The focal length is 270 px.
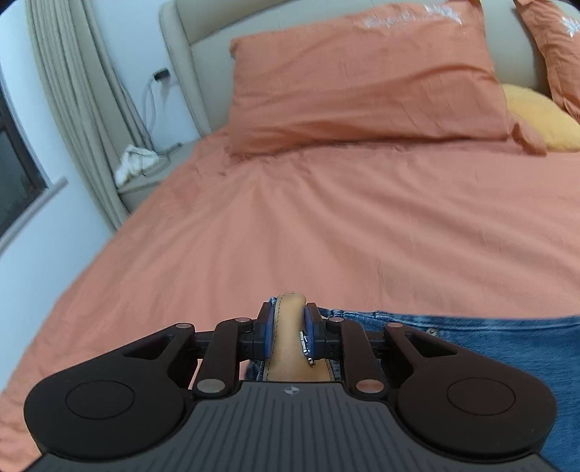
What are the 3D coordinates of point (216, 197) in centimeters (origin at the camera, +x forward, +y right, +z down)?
(51.8, -14.5, -10.3)

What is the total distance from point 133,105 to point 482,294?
5.057ft

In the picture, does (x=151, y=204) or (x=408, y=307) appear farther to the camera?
(x=151, y=204)

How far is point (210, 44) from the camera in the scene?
2.452 ft

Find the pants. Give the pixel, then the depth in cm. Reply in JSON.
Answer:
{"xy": [489, 337], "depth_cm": 17.6}

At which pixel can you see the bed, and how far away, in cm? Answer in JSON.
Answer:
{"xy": [326, 218], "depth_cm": 37.3}

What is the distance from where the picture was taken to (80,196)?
1014mm

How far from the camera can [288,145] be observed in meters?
0.582

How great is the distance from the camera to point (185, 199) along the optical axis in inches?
22.26

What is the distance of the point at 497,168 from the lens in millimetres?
337

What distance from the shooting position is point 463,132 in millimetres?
402

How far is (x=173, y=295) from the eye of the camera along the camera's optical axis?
0.352 meters

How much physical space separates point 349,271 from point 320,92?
39.8 cm

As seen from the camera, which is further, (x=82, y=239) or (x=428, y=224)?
(x=82, y=239)

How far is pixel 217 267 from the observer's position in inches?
14.50

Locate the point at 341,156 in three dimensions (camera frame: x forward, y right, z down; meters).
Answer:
(0.486, 0.097, -0.174)

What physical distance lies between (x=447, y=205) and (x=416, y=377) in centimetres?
32.3

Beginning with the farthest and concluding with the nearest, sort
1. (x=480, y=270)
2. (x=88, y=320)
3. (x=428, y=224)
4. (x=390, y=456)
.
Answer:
(x=88, y=320) > (x=428, y=224) > (x=480, y=270) > (x=390, y=456)

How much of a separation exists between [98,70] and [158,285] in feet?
4.042
